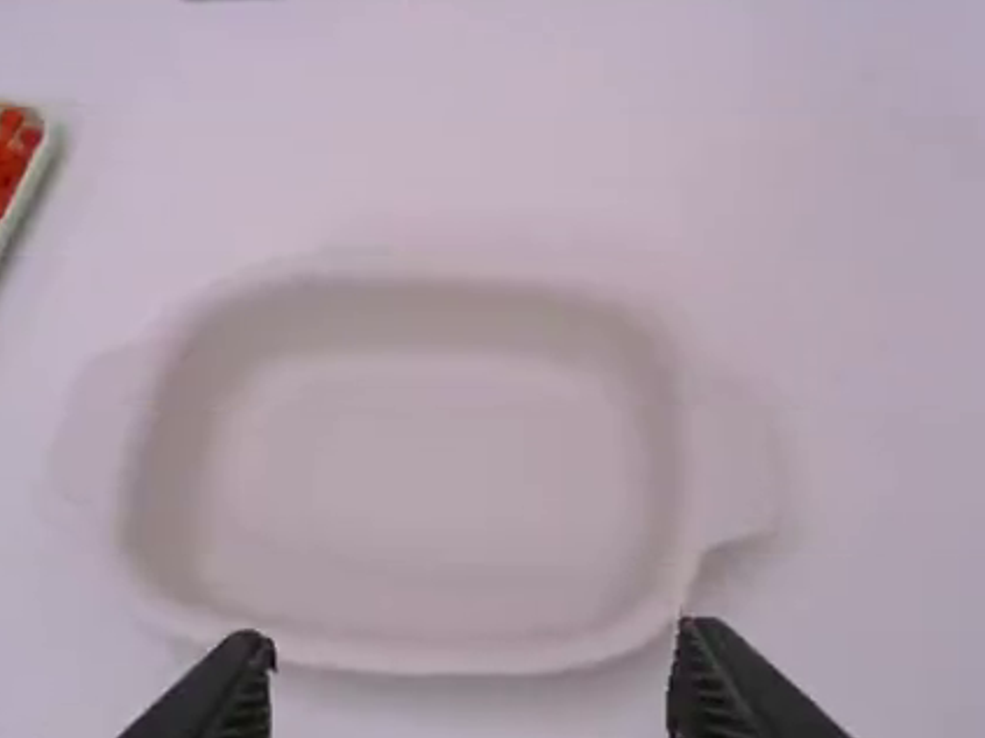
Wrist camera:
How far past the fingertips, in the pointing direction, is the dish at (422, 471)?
About 0.207 m
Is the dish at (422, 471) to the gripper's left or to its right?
Left
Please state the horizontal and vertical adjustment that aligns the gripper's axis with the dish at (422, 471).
Left by 0.019 m, down by 0.114 m
